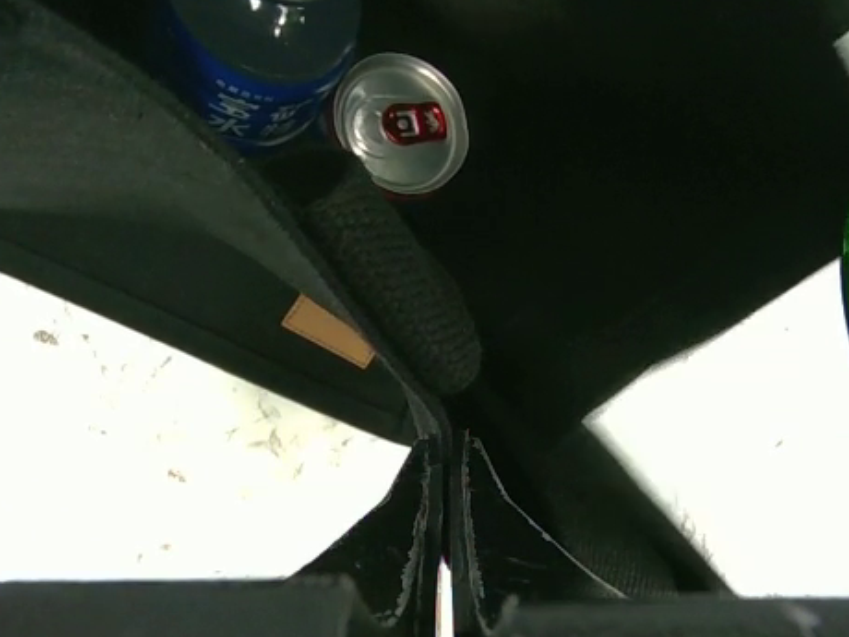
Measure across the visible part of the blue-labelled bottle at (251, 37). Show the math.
Physical size ≈ 5.7 cm
Edge pixels: (159, 37), (355, 37)
Size in pixels = 355 - 159 = 196 px
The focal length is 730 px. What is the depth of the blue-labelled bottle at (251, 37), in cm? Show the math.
Depth = focal length * physical size / size in pixels = 730 * 5.7 / 196 = 21.2 cm
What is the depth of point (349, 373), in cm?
37.9
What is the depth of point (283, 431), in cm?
36.7
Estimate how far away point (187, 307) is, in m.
0.35
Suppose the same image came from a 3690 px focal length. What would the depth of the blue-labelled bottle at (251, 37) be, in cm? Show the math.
Depth = focal length * physical size / size in pixels = 3690 * 5.7 / 196 = 107.3 cm
